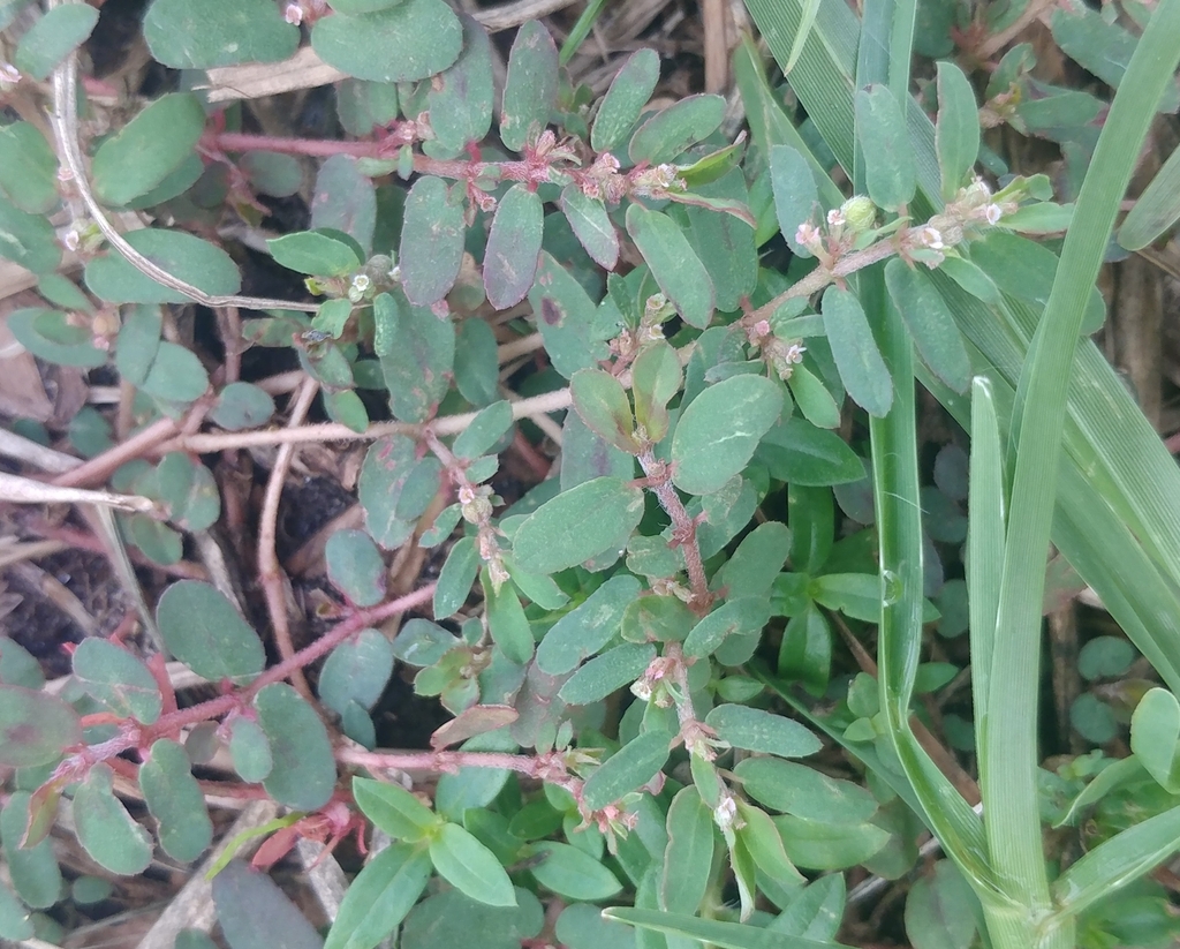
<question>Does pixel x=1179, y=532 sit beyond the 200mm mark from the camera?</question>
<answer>no</answer>
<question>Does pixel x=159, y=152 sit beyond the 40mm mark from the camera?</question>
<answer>yes</answer>
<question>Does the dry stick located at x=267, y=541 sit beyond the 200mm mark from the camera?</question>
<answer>no</answer>
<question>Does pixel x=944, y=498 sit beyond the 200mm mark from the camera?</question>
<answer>no</answer>
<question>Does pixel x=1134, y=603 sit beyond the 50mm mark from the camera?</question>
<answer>yes</answer>
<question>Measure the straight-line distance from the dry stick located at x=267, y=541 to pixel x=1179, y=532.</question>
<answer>Around 61mm.</answer>
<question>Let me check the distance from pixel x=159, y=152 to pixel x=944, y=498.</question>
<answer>I get 57mm.</answer>
